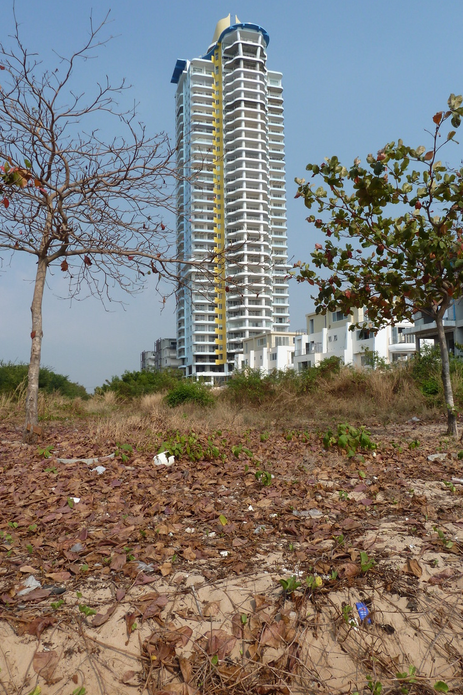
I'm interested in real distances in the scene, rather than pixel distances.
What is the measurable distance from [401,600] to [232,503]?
1.83 meters

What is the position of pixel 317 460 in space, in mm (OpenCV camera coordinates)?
(1030, 1352, 5551)

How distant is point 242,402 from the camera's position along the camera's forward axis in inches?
625

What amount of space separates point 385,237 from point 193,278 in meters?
3.32

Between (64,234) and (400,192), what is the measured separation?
4.86 m

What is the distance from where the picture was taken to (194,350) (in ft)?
231

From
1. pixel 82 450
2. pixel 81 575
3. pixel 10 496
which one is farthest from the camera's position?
pixel 82 450

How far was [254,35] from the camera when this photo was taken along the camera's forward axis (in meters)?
77.2

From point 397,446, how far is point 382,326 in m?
2.66

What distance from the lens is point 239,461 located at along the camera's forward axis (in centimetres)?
567

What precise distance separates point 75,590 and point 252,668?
1.07 meters

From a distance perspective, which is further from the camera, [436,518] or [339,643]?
[436,518]

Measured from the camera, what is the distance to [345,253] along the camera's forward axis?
273 inches

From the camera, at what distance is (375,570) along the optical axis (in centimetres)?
261

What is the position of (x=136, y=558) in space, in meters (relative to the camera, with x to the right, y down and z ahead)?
(-0.58, 1.30, 2.86)

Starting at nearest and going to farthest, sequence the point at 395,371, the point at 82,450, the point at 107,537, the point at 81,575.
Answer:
1. the point at 81,575
2. the point at 107,537
3. the point at 82,450
4. the point at 395,371

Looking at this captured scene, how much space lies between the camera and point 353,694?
195cm

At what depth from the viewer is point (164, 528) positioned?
3293 millimetres

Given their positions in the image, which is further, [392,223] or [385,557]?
[392,223]

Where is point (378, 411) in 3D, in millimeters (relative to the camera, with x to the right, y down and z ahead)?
(3744, 1629, 11860)

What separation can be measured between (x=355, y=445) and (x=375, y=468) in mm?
803

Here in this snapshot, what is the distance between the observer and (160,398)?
656 inches
